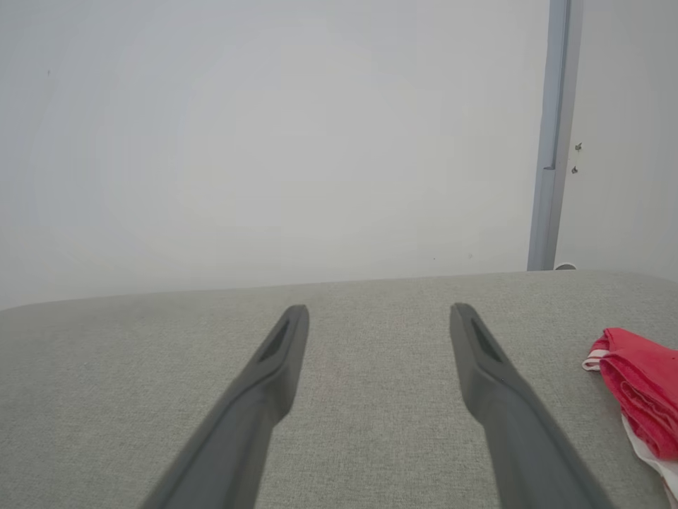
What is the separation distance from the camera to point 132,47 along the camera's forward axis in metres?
0.571

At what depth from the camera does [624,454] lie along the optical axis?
20.1 cm

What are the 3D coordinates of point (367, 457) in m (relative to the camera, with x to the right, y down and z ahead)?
(0.020, 0.138, 0.236)

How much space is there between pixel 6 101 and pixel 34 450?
0.645 meters

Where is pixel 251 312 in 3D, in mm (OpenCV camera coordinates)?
(-107, 72, 445)

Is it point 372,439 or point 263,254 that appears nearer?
point 372,439

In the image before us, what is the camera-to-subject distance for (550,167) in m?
0.564

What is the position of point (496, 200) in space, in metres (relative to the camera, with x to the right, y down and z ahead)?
(0.282, -0.096, 0.597)

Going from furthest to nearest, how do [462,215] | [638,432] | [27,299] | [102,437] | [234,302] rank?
[27,299]
[462,215]
[234,302]
[102,437]
[638,432]

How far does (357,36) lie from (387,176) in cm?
22.0

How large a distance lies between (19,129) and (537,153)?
36.27 inches

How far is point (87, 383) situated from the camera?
362mm

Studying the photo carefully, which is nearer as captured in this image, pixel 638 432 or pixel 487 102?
pixel 638 432

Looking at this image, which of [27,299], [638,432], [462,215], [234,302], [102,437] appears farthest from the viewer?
[27,299]

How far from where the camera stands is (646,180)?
559mm

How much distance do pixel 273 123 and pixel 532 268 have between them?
542 millimetres

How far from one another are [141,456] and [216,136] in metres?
0.503

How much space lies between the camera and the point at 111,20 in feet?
1.838

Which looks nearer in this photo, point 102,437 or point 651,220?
point 102,437

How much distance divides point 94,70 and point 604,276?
2.743 feet

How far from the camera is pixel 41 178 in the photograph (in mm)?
696

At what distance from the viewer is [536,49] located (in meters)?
0.499

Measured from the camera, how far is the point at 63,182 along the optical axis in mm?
694
